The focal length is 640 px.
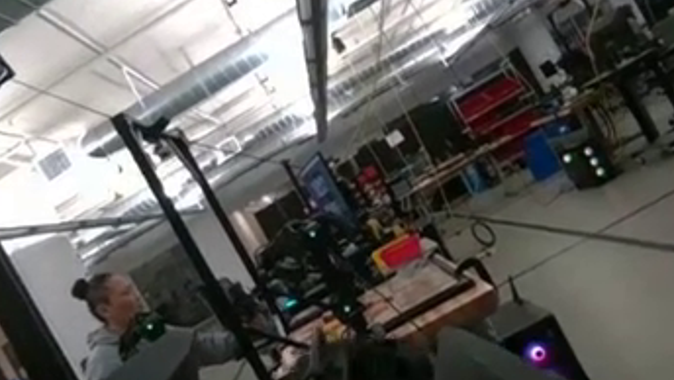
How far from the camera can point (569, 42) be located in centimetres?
571.5

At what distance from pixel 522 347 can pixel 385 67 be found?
363.6cm

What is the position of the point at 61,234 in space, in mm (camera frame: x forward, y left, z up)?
(4937, 2231, -348)

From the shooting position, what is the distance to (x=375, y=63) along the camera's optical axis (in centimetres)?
566.9

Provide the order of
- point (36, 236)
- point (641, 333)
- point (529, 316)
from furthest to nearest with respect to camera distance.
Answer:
point (36, 236) > point (641, 333) > point (529, 316)

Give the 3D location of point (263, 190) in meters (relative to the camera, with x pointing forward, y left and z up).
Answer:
(5.583, 0.655, -0.010)

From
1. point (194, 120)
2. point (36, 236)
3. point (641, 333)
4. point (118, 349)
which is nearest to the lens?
point (118, 349)

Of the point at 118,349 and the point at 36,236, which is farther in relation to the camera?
the point at 36,236

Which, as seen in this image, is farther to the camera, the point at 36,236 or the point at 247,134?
the point at 247,134

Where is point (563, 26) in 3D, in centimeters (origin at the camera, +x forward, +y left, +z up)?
(570.9, -187.1, 135.6)

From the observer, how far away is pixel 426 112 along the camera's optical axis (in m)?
5.777

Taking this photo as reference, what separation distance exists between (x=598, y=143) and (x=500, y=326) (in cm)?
368.0

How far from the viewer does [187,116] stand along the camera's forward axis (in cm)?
535.1

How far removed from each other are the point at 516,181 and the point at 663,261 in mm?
2294

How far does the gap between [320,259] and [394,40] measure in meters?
3.913

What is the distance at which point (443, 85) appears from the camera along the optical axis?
5.790m

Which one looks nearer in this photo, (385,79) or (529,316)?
(529,316)

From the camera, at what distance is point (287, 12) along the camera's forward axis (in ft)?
17.368

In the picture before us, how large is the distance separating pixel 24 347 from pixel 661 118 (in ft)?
19.905

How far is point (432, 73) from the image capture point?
18.895 feet

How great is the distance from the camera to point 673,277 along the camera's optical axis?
3438 mm

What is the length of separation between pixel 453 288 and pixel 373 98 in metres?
3.828

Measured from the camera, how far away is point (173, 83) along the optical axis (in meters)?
5.173
